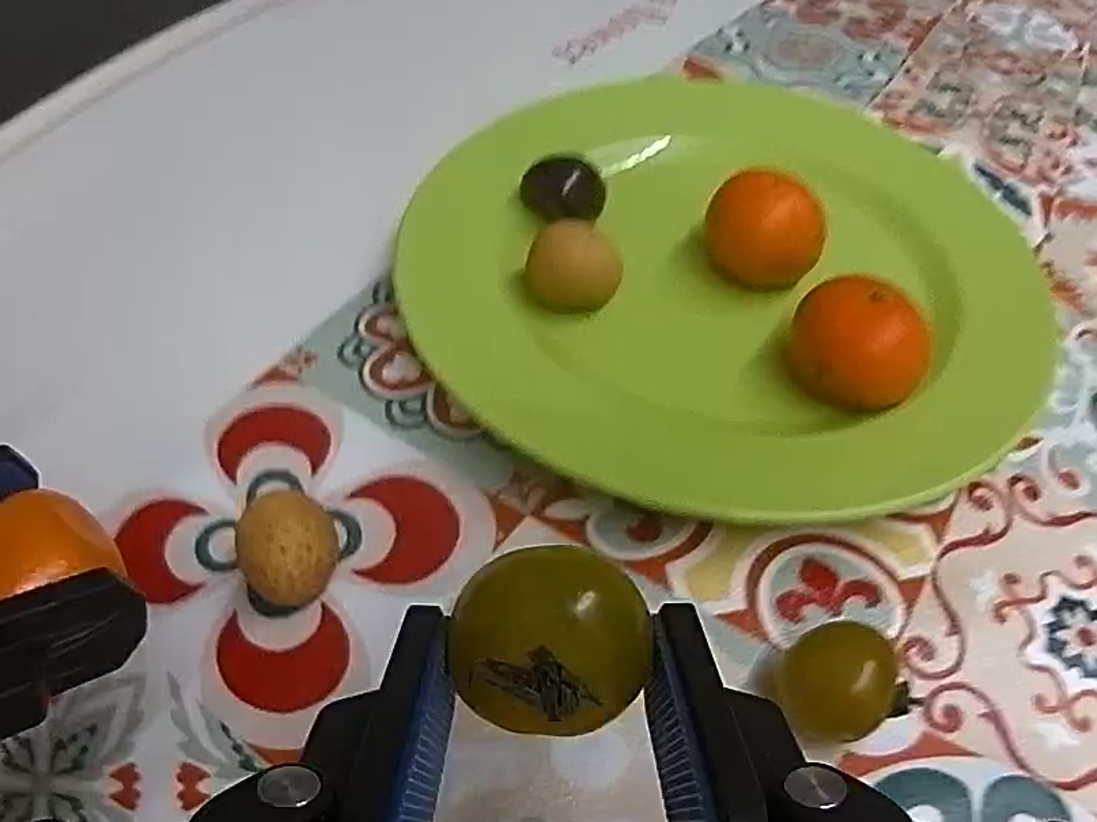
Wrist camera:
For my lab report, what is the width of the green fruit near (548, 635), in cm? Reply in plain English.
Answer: The green fruit near (548, 635) has a width of 2.8 centimeters.
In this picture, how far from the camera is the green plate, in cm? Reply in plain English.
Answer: From the viewpoint of this photo, the green plate is 23.6 centimeters away.
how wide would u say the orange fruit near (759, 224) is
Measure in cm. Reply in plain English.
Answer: The real width of the orange fruit near (759, 224) is roughly 3.9 centimeters.
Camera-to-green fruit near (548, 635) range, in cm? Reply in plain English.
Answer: Seen from the camera, the green fruit near (548, 635) lies at a depth of 10.8 centimeters.
